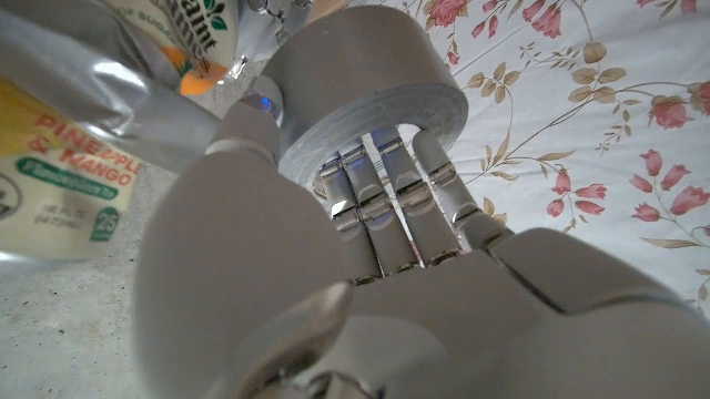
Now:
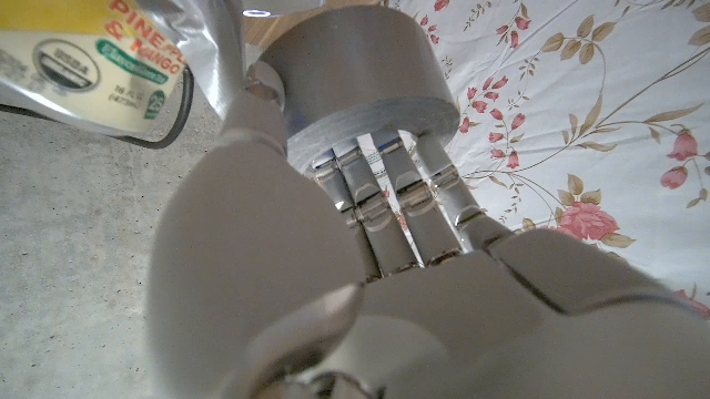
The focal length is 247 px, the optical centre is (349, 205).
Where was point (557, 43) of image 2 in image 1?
[479, 81]
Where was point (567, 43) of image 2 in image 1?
[486, 83]
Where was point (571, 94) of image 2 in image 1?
[488, 128]
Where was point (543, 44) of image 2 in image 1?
[468, 80]
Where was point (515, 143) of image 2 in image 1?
hidden
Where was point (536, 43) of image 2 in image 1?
[463, 78]
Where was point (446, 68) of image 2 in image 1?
hidden
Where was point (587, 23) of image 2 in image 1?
[501, 69]
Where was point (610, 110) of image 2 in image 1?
[515, 146]
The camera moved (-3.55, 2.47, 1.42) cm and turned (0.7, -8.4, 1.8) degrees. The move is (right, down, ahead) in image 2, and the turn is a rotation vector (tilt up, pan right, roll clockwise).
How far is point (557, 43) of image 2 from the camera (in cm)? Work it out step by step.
Same point in image 1: (479, 81)
Lens distortion: small, but non-square pixels can throw off triangulation
Depth by eye ≈ 34.0 cm
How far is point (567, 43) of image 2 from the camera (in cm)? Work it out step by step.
Same point in image 1: (486, 83)
Lens distortion: small, but non-square pixels can throw off triangulation
Depth by eye ≈ 33.2 cm
